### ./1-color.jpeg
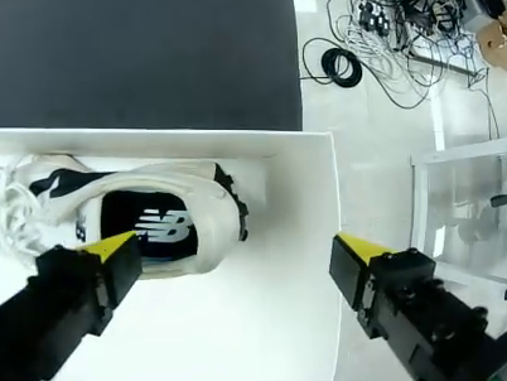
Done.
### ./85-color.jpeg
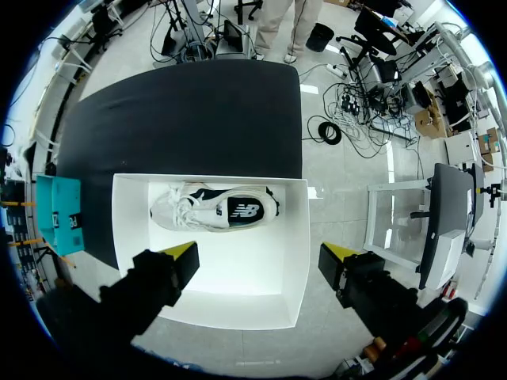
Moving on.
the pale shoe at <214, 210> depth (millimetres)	295
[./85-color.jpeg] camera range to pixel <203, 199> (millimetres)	309
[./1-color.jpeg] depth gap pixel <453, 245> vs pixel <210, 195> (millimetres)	1065
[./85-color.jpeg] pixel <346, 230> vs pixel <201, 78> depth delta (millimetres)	771
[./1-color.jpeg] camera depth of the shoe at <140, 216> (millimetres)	206
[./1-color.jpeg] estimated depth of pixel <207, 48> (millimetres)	246
